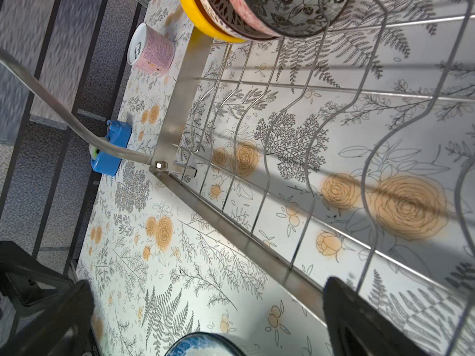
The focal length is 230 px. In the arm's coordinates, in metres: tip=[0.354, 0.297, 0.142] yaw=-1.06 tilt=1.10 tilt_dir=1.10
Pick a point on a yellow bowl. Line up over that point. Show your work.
Yellow bowl: pixel (188, 7)
Where the gripper would land: (333, 277)
Gap right in the image ≈ -0.044 m
Gap up in the image ≈ 0.207 m
Image right, in the arm's axes = (cos(yaw), sin(yaw)) = (cos(-1.06), sin(-1.06)) = (0.489, -0.872)
Image up, in the arm's axes = (-sin(yaw), cos(yaw)) = (0.872, 0.489)
Move = gap right · image right + gap up · image up = -0.044 · (0.489, -0.872) + 0.207 · (0.872, 0.489) = (0.159, 0.140) m
New position = tip + move = (0.354, 0.297) + (0.159, 0.140) = (0.513, 0.437) m
Distance to move = √(0.159² + 0.140²) = 0.212 m
Lined up already (within 0.02 m)? 0.212 ≥ 0.02, so no
